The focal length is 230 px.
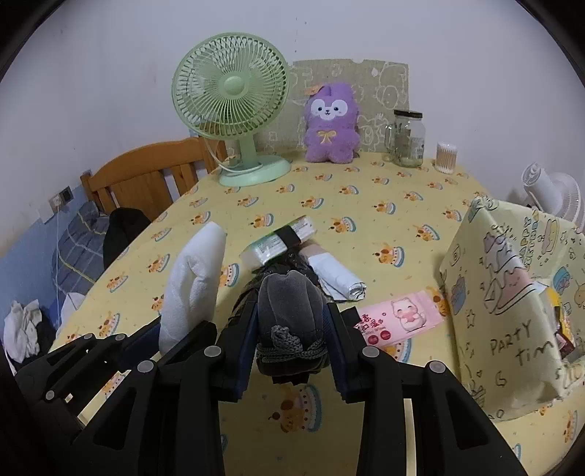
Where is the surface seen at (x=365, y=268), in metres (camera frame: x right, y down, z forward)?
(0.081, 0.018, 0.235)

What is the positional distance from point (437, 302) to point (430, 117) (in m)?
0.577

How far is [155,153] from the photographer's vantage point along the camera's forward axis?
678 millimetres

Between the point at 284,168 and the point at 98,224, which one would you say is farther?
the point at 98,224

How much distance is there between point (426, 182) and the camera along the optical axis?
400 mm

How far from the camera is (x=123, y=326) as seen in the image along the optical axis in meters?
0.200

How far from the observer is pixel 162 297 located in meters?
0.234

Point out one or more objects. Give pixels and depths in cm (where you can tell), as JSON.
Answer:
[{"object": "crumpled black bag", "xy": [270, 271]}, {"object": "grey drawstring pouch", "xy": [288, 307], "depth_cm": 10.8}, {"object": "black band", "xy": [289, 237]}, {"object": "rolled white bag", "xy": [336, 275], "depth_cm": 20.4}, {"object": "yellow gift bag", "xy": [512, 292]}]

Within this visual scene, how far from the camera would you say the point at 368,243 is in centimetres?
26.7

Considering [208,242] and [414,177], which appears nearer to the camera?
[208,242]

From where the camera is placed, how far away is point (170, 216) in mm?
402

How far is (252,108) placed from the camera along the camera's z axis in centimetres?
34.7

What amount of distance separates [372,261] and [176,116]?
2.533 ft

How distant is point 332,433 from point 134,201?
111.9cm

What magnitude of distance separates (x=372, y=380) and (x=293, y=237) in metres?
0.173

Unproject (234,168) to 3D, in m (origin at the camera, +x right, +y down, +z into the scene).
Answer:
(-0.133, -0.199, 0.499)

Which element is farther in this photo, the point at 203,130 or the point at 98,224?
the point at 98,224

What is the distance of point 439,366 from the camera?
0.063 meters
